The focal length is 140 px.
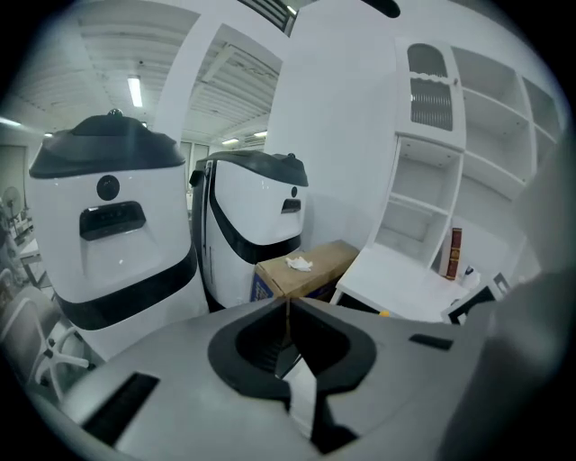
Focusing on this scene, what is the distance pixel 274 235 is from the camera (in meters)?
0.638

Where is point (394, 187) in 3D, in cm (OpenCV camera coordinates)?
(60.0, -23.6, 62.6)

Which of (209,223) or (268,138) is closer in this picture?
(209,223)

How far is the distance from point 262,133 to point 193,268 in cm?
429.1

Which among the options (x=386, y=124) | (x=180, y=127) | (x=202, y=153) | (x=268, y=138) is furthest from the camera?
(x=202, y=153)

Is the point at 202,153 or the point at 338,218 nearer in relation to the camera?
the point at 338,218

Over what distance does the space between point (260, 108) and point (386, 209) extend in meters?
3.344

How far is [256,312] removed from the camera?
0.079 meters

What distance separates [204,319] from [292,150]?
48.69 inches

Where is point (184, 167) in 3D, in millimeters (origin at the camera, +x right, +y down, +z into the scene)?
(-333, -203, 355)

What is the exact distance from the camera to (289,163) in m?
0.590

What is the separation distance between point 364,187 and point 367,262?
1.738ft

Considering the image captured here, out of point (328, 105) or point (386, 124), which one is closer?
point (386, 124)

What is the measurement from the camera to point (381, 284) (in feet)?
1.014

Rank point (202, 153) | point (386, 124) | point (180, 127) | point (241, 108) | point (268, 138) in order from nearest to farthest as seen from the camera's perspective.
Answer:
point (386, 124), point (180, 127), point (268, 138), point (241, 108), point (202, 153)

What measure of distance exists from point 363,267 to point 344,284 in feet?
0.437

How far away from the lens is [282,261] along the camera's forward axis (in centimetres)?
48.1

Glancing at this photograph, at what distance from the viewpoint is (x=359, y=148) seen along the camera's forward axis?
720 mm

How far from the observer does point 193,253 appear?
46.2 centimetres

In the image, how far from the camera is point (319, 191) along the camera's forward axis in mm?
958

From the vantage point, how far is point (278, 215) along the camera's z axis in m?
0.623

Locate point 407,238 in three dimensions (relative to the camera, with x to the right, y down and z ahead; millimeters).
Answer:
(664, 46, 609)

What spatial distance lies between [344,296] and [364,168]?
2.440ft
